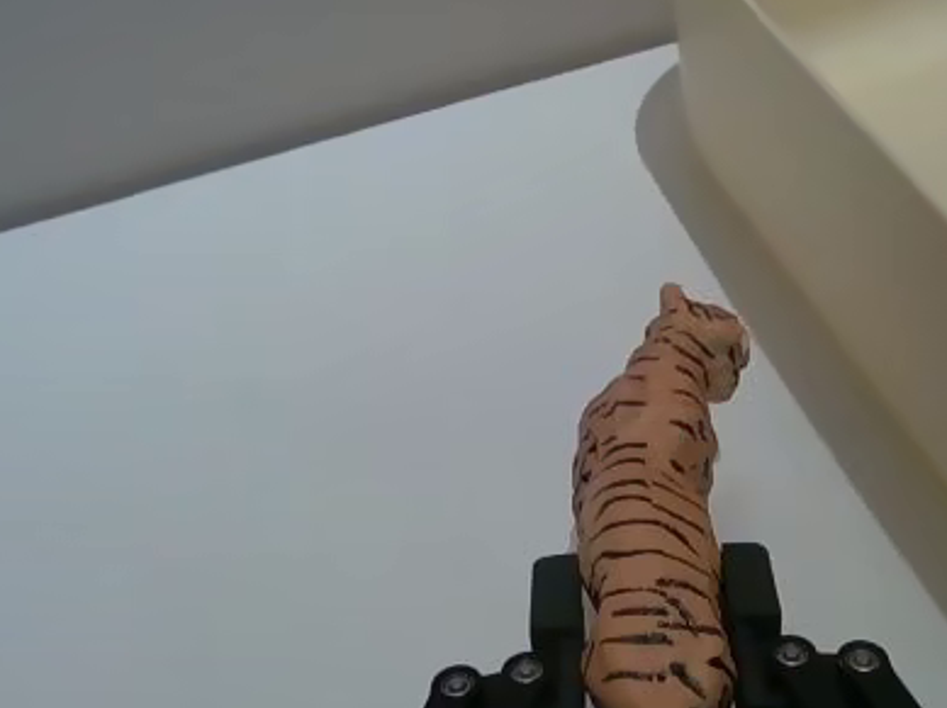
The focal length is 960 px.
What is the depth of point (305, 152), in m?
0.295
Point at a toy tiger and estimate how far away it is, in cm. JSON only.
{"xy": [656, 524], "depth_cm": 16.5}
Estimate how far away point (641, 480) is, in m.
0.169
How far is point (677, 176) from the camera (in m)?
0.293
